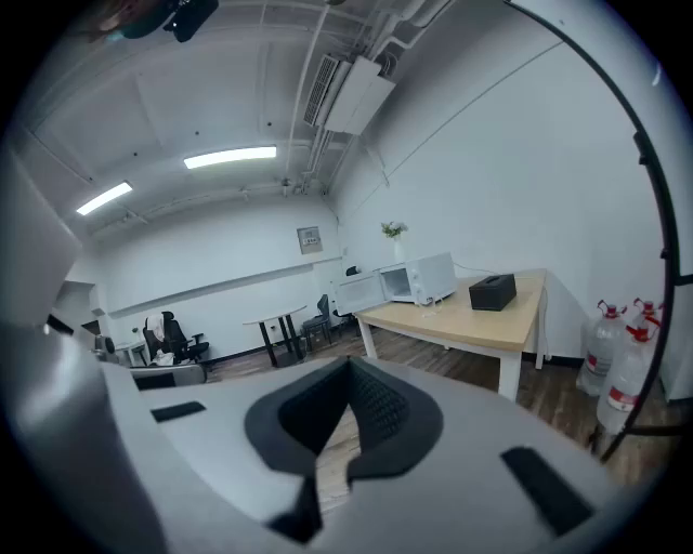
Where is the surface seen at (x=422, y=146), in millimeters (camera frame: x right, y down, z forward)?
(758, -1350, 1334)

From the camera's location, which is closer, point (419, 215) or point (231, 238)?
point (419, 215)

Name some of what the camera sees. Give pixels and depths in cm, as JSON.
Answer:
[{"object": "microwave", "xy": [418, 279], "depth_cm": 80.7}]

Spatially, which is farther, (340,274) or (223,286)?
(340,274)

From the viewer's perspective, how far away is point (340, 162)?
2670 mm

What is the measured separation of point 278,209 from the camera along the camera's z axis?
3.15 m

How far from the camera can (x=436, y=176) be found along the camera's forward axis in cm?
132.4

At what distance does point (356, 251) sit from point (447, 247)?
72.84 inches

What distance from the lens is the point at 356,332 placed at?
283.0 centimetres

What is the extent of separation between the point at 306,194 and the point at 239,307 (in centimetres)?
280.0

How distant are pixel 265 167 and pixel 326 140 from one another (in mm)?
1188

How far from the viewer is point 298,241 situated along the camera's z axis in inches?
129.01

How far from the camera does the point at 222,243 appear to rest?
8.710 ft

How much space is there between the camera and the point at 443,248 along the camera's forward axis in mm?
1482

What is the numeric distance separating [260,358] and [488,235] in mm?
3512

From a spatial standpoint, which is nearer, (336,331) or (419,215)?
(419,215)

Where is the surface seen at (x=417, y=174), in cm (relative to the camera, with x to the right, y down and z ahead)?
(73.4, -110.7, 151.6)

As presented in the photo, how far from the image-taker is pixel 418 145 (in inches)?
54.03
